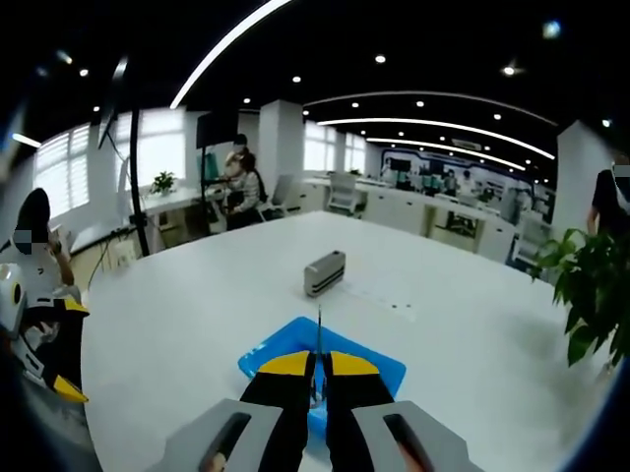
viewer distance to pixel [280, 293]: 0.43 m
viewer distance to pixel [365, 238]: 0.79 m
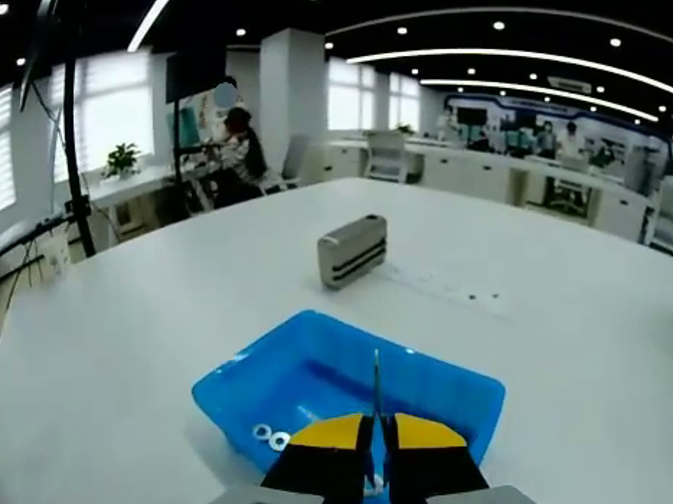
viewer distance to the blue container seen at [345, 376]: 0.23 m
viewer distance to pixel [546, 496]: 0.11 m
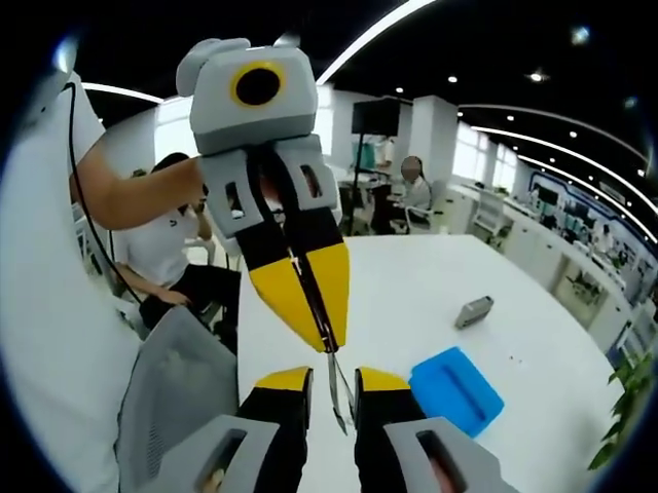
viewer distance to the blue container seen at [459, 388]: 0.32 m
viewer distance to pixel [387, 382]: 0.08 m
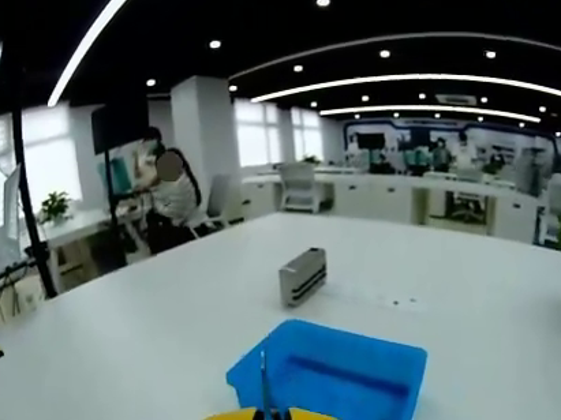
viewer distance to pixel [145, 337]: 0.38 m
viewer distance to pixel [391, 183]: 2.55 m
